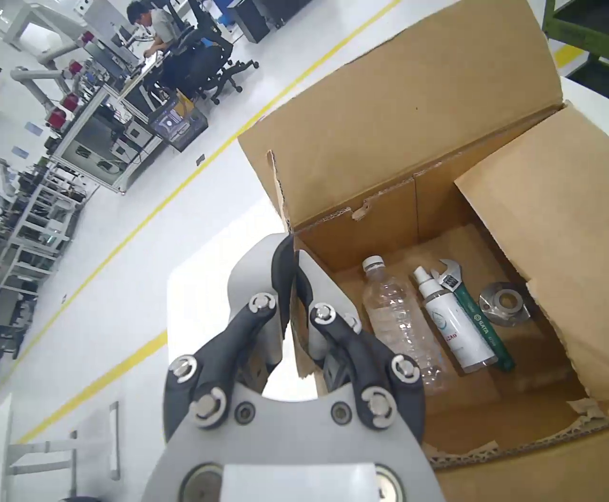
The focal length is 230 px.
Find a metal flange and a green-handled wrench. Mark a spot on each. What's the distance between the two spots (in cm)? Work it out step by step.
Metal flange: at (504, 302), depth ≈ 25.3 cm
Green-handled wrench: at (476, 317), depth ≈ 25.4 cm
Gap across the image ≈ 3.8 cm
Depth gap = 25.4 - 25.3 = 0.1 cm
Distance = √(gap across the image² + depth gap²) = √(3.8² + 0.1²) = 3.8 cm
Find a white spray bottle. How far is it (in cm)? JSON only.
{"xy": [451, 327], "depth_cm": 25.3}
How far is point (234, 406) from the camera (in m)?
0.06
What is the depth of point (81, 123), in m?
2.42
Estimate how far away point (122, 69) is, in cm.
221.3
